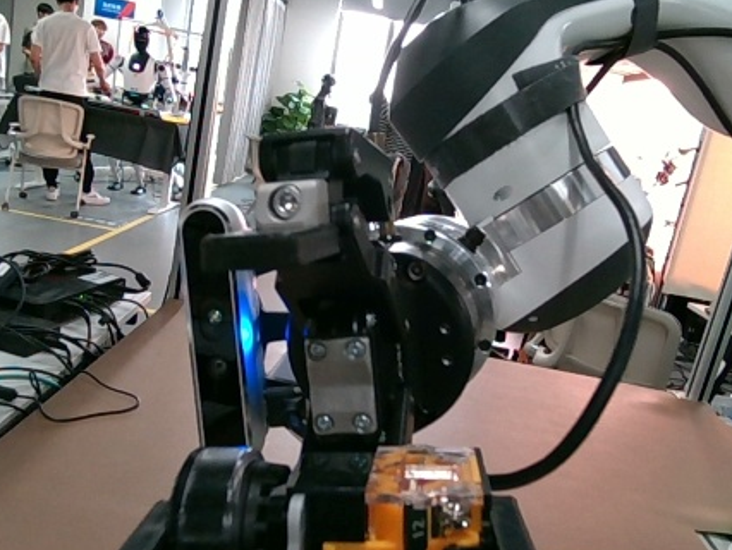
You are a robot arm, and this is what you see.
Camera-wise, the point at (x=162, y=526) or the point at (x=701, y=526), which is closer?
The point at (x=162, y=526)
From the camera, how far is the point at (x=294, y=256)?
21.7 centimetres
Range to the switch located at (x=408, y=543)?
12.8 centimetres
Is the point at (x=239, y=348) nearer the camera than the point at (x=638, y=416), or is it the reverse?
The point at (x=239, y=348)
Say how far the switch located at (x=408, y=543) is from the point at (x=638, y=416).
148.1 centimetres
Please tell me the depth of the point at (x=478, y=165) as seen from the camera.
32.9 centimetres
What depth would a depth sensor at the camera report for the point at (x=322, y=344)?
26.3 centimetres
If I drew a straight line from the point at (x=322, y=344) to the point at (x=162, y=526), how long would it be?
12.6 centimetres
